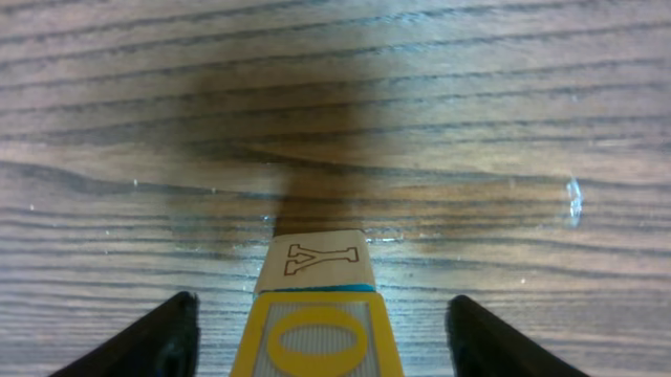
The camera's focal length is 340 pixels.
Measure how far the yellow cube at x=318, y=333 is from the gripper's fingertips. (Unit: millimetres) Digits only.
27
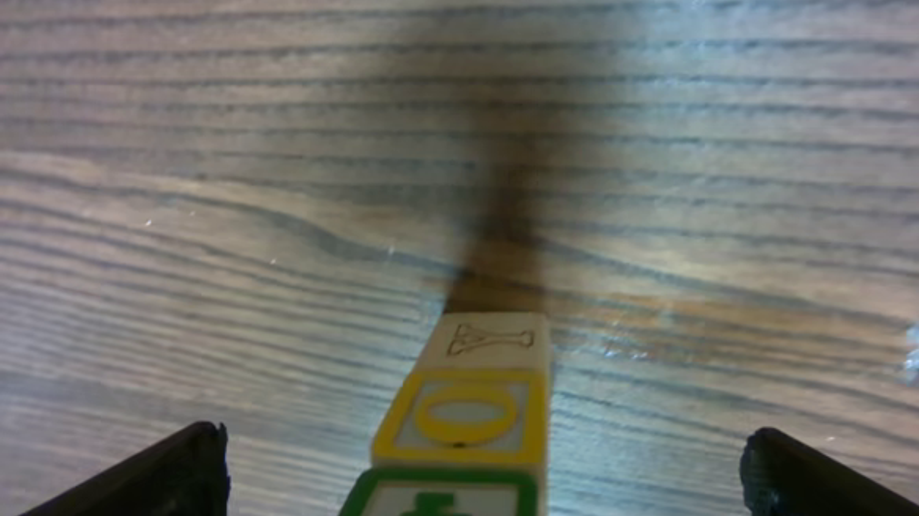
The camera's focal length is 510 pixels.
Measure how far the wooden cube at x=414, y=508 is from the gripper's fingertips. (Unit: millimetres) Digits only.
23
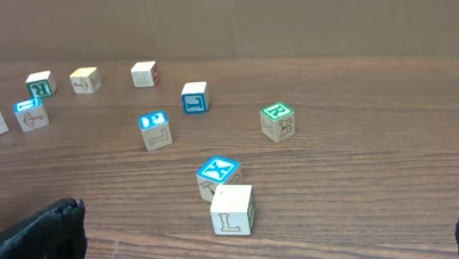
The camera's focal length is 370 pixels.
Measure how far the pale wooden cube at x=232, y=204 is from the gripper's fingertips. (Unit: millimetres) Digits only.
217
